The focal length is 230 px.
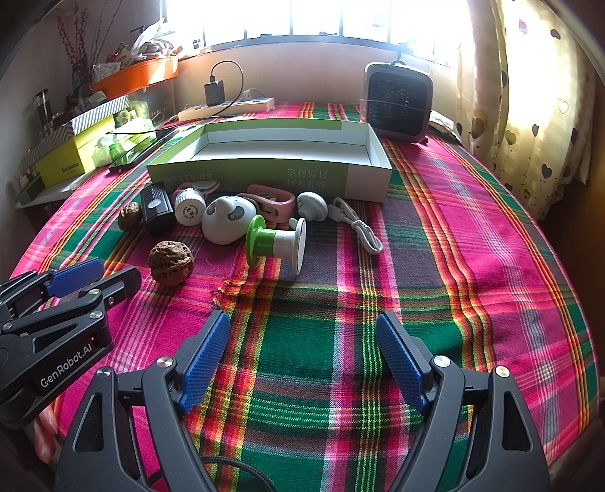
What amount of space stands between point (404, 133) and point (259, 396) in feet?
1.274

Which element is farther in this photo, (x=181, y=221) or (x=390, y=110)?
(x=390, y=110)

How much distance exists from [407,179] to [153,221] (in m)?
0.258

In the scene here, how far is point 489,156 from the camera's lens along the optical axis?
1.205 feet

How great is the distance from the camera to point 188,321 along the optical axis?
0.395 ft

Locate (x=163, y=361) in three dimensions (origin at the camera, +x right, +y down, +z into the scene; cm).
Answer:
(-4.9, 3.8, 6.7)

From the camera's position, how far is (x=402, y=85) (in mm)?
262

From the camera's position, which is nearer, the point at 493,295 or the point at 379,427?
the point at 379,427

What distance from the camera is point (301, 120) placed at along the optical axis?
279mm

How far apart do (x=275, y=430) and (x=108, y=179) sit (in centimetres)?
41.2

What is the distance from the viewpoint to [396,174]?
0.243 metres

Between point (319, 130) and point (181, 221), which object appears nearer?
point (181, 221)

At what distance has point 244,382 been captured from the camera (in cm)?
9.8

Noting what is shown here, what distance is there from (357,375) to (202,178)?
0.670ft

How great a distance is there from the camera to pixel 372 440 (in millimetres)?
77

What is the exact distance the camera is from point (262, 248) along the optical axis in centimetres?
13.1

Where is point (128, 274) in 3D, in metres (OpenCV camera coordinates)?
(-0.114, 0.014, 0.123)

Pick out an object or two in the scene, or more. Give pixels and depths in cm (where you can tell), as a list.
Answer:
- white cable (359, 227)
- white panda-faced gadget (227, 220): 15.8 cm
- small heater (397, 102): 28.3 cm
